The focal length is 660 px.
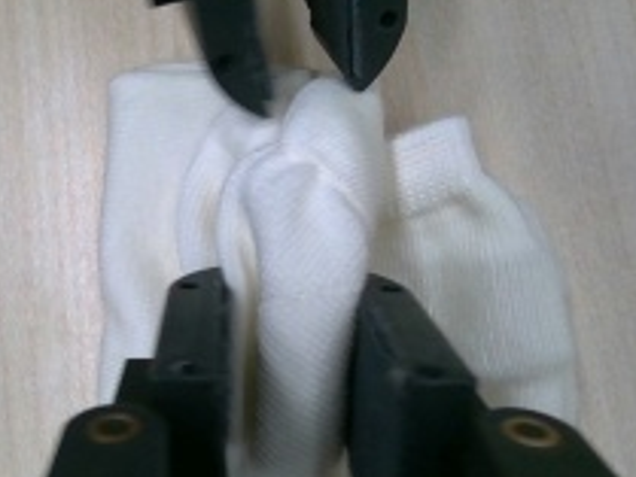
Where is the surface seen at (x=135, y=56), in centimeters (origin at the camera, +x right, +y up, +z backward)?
(-4.0, 4.0, -14.3)

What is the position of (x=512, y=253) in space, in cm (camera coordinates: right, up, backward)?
(2.8, -0.2, -10.4)

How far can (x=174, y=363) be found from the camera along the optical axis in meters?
0.066

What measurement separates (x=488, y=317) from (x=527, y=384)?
0.037 ft

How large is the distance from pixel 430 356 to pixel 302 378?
0.053ft

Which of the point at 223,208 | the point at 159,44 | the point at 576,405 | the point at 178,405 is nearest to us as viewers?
the point at 178,405

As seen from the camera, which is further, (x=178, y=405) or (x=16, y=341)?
(x=16, y=341)

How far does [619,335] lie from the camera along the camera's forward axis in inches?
5.01

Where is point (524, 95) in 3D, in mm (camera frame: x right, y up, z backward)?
(40, 28, -139)

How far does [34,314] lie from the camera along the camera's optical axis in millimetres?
130

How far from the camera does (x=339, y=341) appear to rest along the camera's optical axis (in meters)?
0.078

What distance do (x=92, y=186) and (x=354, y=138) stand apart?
7.3 cm

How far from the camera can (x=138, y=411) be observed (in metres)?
0.060

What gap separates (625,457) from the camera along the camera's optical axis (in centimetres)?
12.2

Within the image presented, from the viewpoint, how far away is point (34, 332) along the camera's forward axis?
129mm

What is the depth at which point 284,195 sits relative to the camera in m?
0.081

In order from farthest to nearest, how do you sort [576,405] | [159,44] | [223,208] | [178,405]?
[159,44], [576,405], [223,208], [178,405]

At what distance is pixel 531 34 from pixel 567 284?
5.1cm

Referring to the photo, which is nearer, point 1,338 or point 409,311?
point 409,311

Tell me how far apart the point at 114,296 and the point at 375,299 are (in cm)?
4.4

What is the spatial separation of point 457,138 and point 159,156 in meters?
0.047

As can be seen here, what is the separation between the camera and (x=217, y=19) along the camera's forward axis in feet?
0.300
